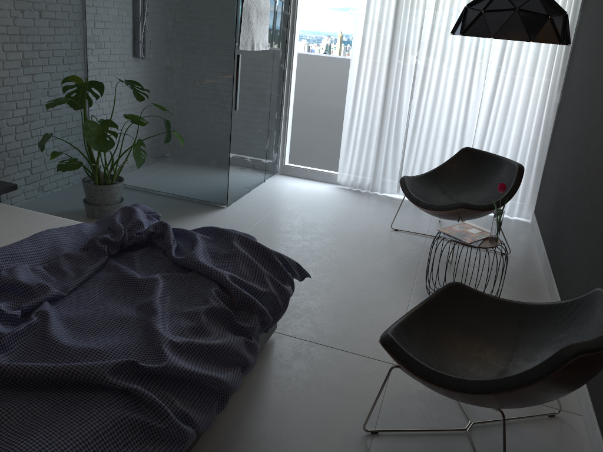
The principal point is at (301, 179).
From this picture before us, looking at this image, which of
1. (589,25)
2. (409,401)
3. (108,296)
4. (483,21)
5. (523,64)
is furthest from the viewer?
(523,64)

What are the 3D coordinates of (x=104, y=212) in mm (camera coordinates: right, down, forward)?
(-1482, 245, 3913)

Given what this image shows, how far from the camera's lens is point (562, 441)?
2161 millimetres

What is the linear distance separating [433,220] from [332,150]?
51.7 inches

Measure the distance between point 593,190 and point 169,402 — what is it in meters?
2.46

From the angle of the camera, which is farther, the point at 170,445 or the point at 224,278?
the point at 224,278

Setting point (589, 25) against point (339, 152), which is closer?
point (589, 25)

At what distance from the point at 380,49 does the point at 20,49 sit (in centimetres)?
297

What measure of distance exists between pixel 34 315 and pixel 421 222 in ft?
11.0

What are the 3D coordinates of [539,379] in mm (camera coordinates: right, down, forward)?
(736, 621, 1611)

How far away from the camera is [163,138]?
4.43 metres

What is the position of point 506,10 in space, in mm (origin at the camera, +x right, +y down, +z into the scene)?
(994, -818, 2520)

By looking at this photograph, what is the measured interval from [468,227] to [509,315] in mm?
942

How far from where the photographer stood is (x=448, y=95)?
4.73 meters

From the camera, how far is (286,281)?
226 centimetres

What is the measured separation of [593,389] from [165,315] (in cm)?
186

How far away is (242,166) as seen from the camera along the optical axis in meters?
4.56

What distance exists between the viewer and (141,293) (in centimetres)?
194

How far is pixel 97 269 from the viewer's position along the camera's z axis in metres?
2.13

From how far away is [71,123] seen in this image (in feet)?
14.6

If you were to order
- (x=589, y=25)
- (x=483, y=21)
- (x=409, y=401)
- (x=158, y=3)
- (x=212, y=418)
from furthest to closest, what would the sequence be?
1. (x=158, y=3)
2. (x=589, y=25)
3. (x=483, y=21)
4. (x=409, y=401)
5. (x=212, y=418)

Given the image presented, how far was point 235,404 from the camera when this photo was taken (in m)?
2.20

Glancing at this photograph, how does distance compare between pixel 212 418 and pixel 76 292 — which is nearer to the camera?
pixel 212 418
